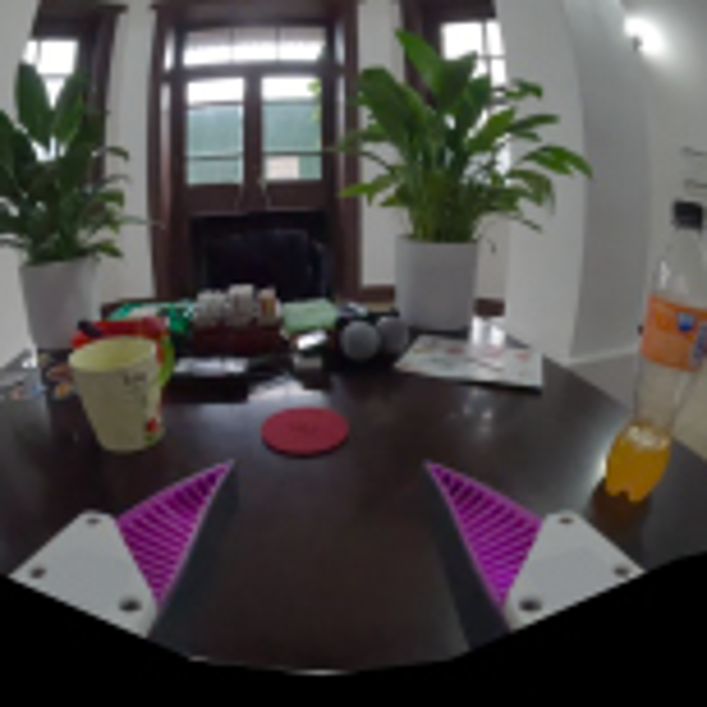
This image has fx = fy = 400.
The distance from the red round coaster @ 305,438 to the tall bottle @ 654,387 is 319mm.
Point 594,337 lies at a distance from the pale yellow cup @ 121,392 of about 1407mm.
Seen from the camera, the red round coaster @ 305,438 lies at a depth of 391mm.
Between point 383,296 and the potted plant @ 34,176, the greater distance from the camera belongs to point 383,296.
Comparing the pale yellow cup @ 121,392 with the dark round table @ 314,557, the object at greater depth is the pale yellow cup.
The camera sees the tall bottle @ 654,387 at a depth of 237mm.
